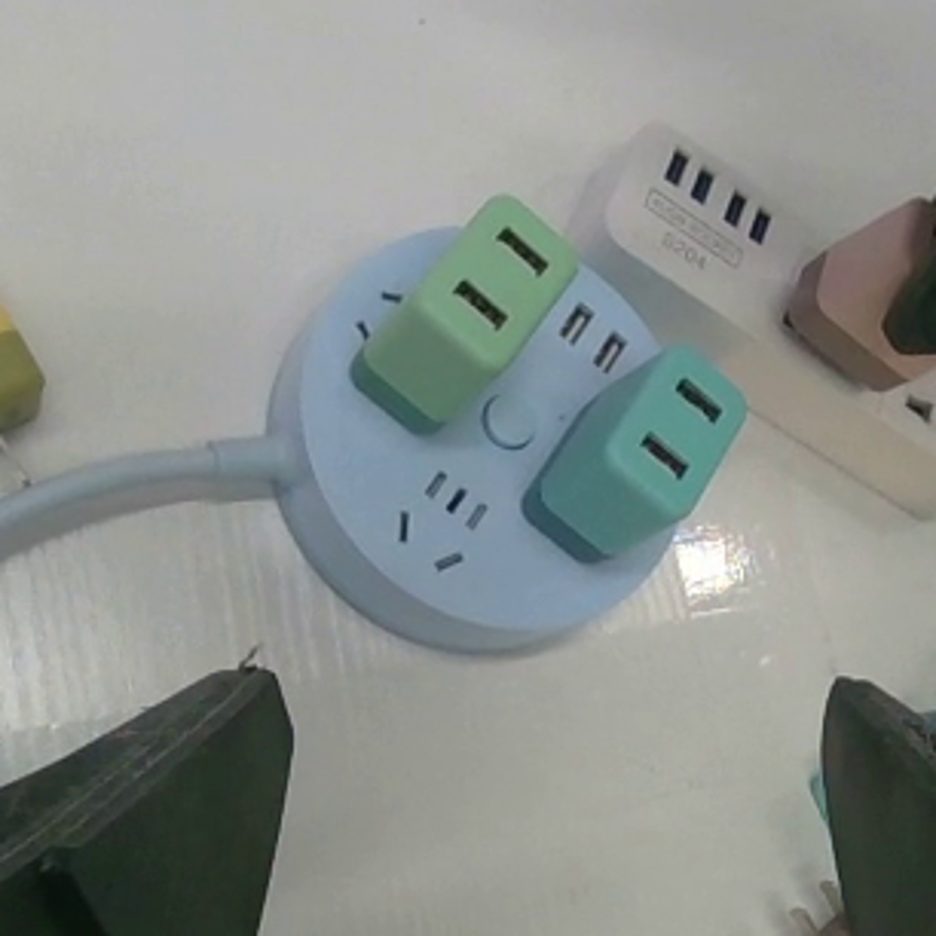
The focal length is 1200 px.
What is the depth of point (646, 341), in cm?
32.9
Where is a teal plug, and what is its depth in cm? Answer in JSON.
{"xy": [646, 445], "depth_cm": 27.0}
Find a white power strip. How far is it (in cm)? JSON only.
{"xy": [674, 227], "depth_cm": 34.0}
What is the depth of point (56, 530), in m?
0.272
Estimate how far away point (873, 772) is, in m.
0.120
